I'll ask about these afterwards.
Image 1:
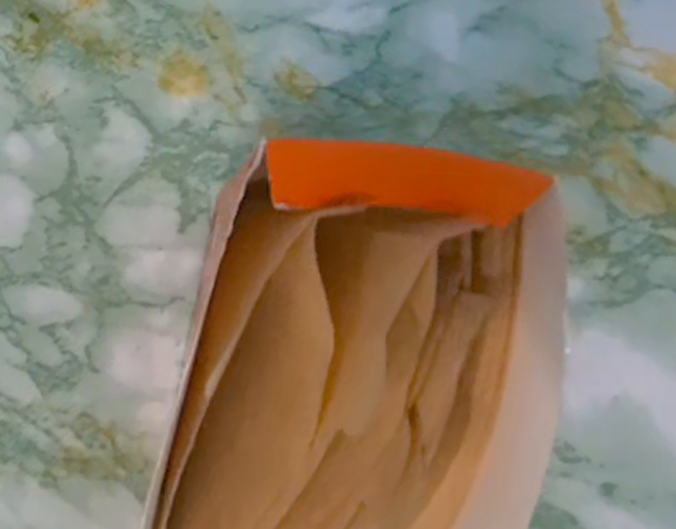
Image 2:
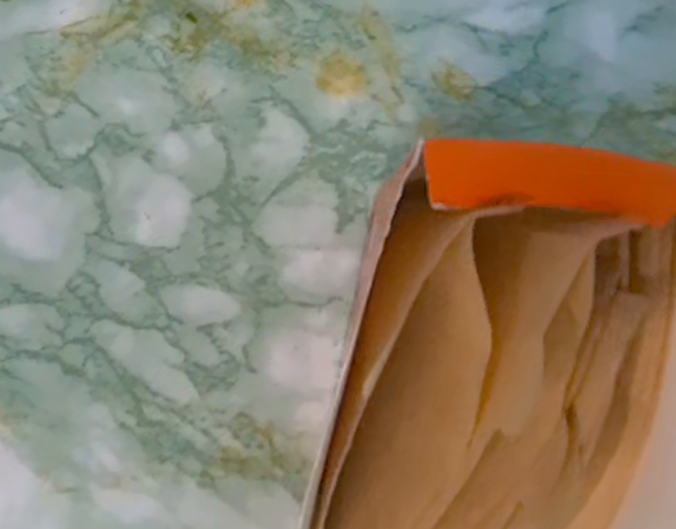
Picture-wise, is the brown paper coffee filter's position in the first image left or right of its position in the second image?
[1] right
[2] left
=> 2
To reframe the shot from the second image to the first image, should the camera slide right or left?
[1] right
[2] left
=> 1
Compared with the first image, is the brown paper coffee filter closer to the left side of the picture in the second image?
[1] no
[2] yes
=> 1
